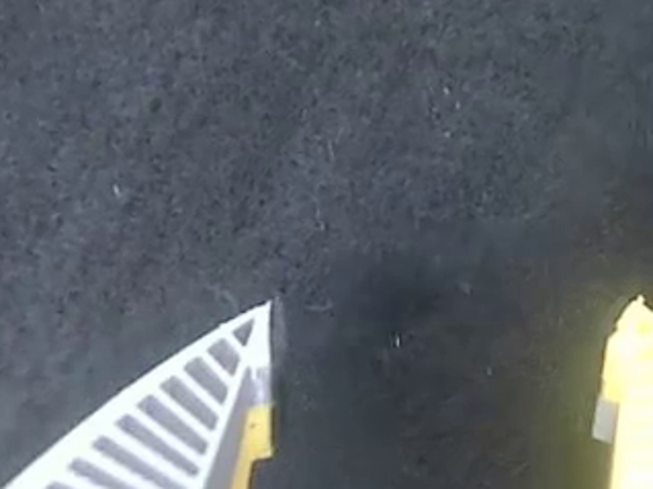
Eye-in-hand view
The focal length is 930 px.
The surface at (226,217) and the surface at (477,428) sit about 52 mm from each other.
The straight-line distance between the surface at (555,170) and the surface at (142,414) is 77 mm.
From where the picture was taken, the surface at (555,170) is about 147 mm away.
Along the camera's viewing axis, the surface at (252,336) is 119 mm out.
The distance from the camera to the surface at (555,17) comes out to 146 mm.
